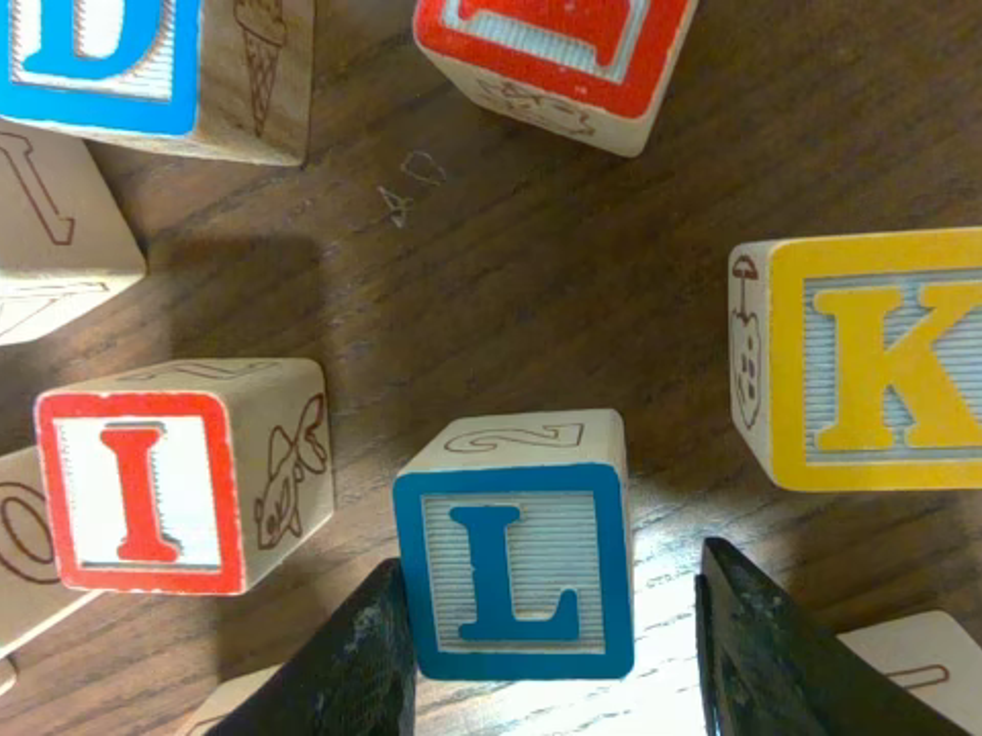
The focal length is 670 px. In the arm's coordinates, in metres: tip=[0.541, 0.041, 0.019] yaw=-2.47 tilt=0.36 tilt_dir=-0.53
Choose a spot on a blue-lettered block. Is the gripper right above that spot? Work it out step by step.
Blue-lettered block: pixel (510, 491)
Spot straight below the gripper: (536, 608)
Error right in the image ≈ -0.002 m
Error up in the image ≈ 0.020 m
Image right, in the arm's axes = (cos(yaw), sin(yaw)) = (cos(-2.47), sin(-2.47)) = (-0.783, -0.622)
Image up, in the arm's axes = (-sin(yaw), cos(yaw)) = (0.622, -0.783)
Move = error right · image right + error up · image up = -0.002 · (-0.783, -0.622) + 0.020 · (0.622, -0.783) = (0.014, -0.014) m
Target = tip + move = (0.541, 0.041) + (0.014, -0.014) = (0.555, 0.027) m
Distance to move = √(0.014² + (-0.014)²) = 0.01980 m
Lined up (within 0.02 m)? 0.01980 < 0.02, so yes
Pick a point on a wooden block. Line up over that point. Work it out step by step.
Wooden block: pixel (886, 324)
Spot straight below the gripper: (536, 608)
Error right in the image ≈ 0.042 m
Error up in the image ≈ 0.042 m
Image right, in the arm's axes = (cos(yaw), sin(yaw)) = (cos(-2.47), sin(-2.47)) = (-0.783, -0.622)
Image up, in the arm's axes = (-sin(yaw), cos(yaw)) = (0.622, -0.783)
Move = error right · image right + error up · image up = 0.042 · (-0.783, -0.622) + 0.042 · (0.622, -0.783) = (-0.007, -0.059) m
Target = tip + move = (0.541, 0.041) + (-0.007, -0.059) = (0.534, -0.018) m
Distance to move = √((-0.007)² + (-0.059)²) = 0.059 m
Lined up to begin with (within 0.02 m)? 0.059 ≥ 0.02, so no
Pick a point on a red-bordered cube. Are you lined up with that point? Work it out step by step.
Red-bordered cube: pixel (559, 62)
Spot straight below the gripper: (536, 608)
Error right in the image ≈ 0.005 m
Error up in the image ≈ 0.072 m
Image right, in the arm's axes = (cos(yaw), sin(yaw)) = (cos(-2.47), sin(-2.47)) = (-0.783, -0.622)
Image up, in the arm's axes = (-sin(yaw), cos(yaw)) = (0.622, -0.783)
Move = error right · image right + error up · image up = 0.005 · (-0.783, -0.622) + 0.072 · (0.622, -0.783) = (0.041, -0.059) m
Target = tip + move = (0.541, 0.041) + (0.041, -0.059) = (0.582, -0.018) m
Distance to move = √(0.041² + (-0.059)²) = 0.072 m
Lined up (within 0.02 m)? 0.072 ≥ 0.02, so no
